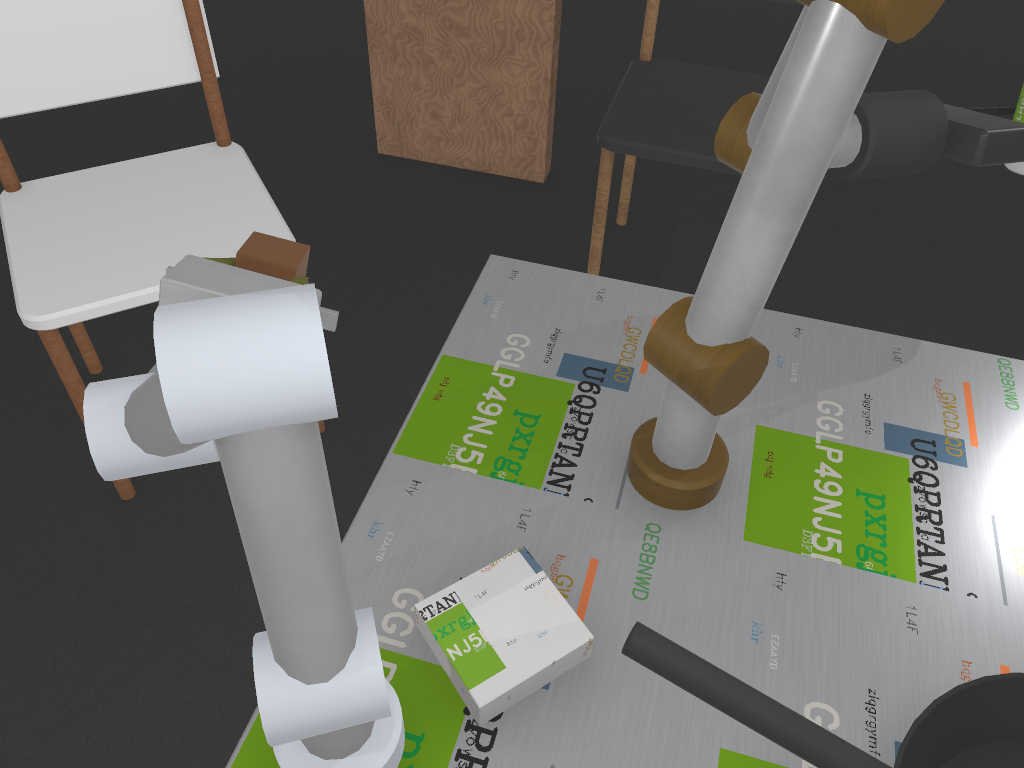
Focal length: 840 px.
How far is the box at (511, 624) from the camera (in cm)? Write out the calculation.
Physical size ≈ 9.4 cm
Endpoints: (443, 667), (561, 594)
Size in pixels = √((561 − 443)² + (667 − 594)²) = 139 px
Depth = focal length × physical size / size in pixels = 840 × 9.4 / 139 = 56.8 cm
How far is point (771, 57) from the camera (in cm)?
307.0
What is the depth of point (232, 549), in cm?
152.6
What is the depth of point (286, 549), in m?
0.387
